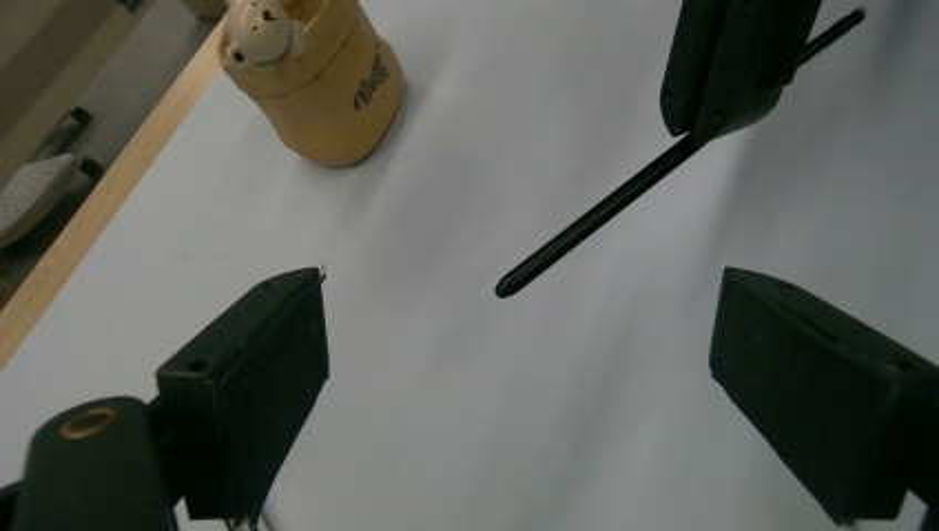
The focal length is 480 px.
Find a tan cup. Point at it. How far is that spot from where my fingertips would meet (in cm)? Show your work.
Where the fingertips would meet: pixel (511, 297), depth ≈ 11.4 cm
Tan cup: pixel (326, 94), depth ≈ 24.5 cm
Forward = object depth - fingertip depth = 24.5 - 11.4 = 13.1 cm
Right of the fingertips ≈ -8.3 cm
Down from the fingertips ≈ -9.5 cm
Distance = √(forward² + right² + down²) = √(13.1² + (-8.3)² + (-9.5)²) = 18.2 cm
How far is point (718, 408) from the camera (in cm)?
17.0
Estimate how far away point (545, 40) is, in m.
0.276
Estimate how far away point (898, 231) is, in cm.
17.3
